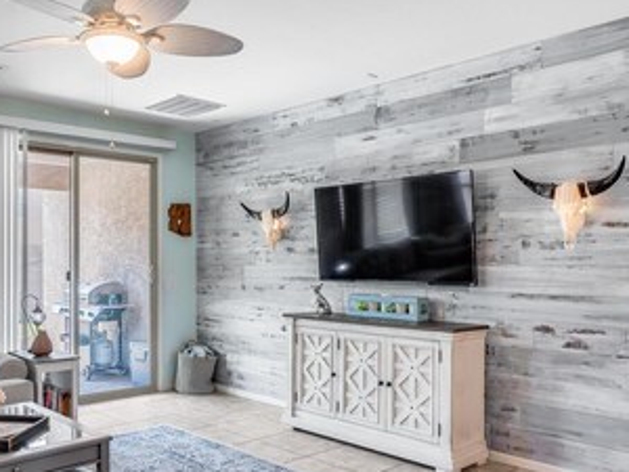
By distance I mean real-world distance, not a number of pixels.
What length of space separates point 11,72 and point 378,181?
9.25ft

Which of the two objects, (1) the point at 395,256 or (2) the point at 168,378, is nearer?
(1) the point at 395,256

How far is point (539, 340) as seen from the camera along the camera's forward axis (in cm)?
401

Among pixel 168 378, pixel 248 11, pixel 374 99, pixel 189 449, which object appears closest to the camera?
pixel 248 11

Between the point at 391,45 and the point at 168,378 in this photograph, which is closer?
the point at 391,45

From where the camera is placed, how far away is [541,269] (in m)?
4.02

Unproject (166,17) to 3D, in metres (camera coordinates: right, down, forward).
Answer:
(-0.63, -0.91, 2.51)

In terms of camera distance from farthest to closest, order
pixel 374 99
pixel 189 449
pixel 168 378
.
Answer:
1. pixel 168 378
2. pixel 374 99
3. pixel 189 449

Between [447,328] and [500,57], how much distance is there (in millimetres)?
1789

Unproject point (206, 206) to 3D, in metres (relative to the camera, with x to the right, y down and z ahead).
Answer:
(-1.15, -0.30, 6.14)

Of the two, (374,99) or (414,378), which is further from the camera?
(374,99)

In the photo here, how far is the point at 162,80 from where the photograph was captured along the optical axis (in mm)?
4463

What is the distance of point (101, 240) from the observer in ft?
17.9

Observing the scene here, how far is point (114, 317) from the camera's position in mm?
5636

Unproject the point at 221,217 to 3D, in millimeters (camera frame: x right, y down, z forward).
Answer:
(-970, -185, 5996)

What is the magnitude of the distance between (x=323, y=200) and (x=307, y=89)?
2.93 feet

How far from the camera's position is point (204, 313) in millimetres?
6109

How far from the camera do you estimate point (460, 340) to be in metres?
3.93

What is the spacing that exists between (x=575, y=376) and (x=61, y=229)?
411 cm

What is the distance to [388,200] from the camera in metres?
4.65

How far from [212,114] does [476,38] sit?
2.48 m

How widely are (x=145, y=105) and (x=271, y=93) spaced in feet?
3.72

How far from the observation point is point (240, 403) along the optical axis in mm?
5445
